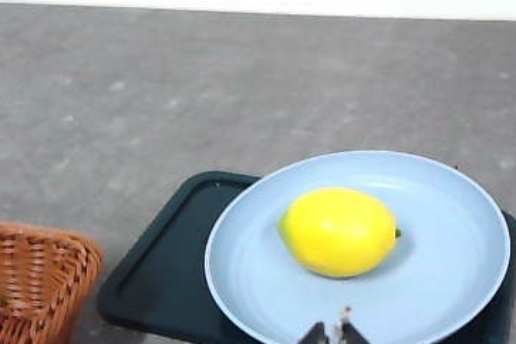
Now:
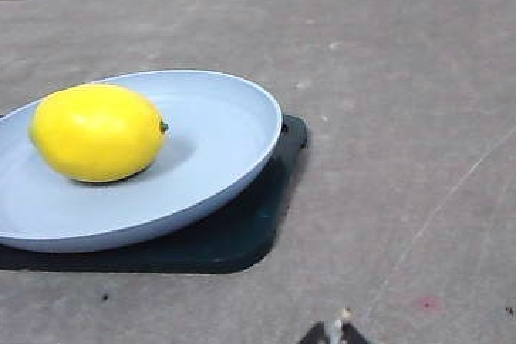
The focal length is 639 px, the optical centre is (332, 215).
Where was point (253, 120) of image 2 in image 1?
[473, 222]
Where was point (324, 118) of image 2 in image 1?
out of view
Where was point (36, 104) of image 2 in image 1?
[270, 180]
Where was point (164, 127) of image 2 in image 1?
[398, 233]
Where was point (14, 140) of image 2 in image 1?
[256, 214]
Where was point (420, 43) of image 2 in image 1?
out of view
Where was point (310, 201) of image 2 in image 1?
out of view
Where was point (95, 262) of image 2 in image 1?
out of view
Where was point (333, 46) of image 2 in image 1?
out of view
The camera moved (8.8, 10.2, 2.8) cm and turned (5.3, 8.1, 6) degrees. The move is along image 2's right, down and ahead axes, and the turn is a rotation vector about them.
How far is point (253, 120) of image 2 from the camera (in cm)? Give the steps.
In image 1: (473, 222)
Lens distortion: small
Without the rotation = (473, 222) rotated by (-5.3, -8.1, -6) degrees = (384, 271)
Parallax in y = 271 − 120 = 151 px
Pixels from centre = 271 − 215 = 56 px
Depth = (focal length × move down − pixels from centre × move ahead) / parallax = (639 × 10.2 − 56 × 2.8) / 151 = (6517.8 − 156.8) / 151 = 6361 / 151 = 42.1 cm
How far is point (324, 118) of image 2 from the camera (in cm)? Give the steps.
In image 1: out of view, so can't triangulate
Depth by eye ≈ 46.2 cm
